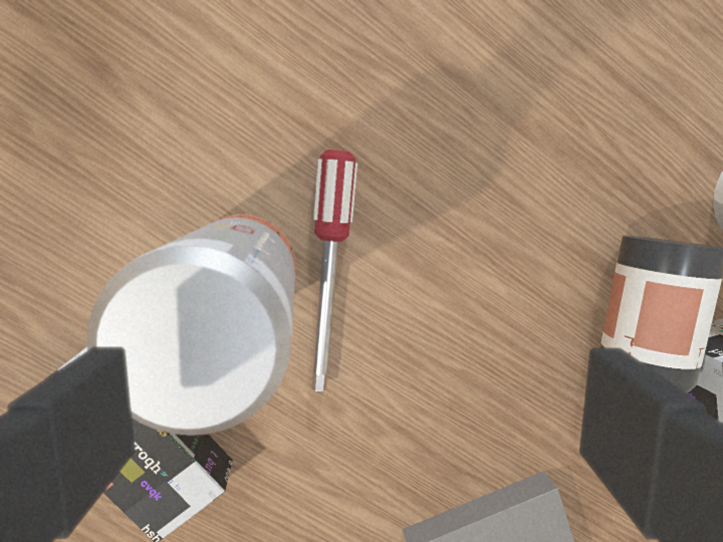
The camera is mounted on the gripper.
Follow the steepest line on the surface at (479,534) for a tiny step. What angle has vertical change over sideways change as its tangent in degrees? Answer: 0 degrees
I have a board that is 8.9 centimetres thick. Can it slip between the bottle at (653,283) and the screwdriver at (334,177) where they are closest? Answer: yes
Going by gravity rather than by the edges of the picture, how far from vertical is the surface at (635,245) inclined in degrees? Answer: 8 degrees
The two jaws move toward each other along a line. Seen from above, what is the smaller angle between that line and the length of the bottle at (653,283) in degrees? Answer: 84 degrees
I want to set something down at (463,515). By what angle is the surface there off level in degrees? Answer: 90 degrees
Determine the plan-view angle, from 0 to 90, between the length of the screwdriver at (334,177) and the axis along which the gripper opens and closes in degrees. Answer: 85 degrees
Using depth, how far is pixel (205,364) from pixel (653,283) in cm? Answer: 22.1 centimetres
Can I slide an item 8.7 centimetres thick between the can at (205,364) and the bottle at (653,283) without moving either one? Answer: yes
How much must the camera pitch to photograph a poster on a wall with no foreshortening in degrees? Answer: 78 degrees
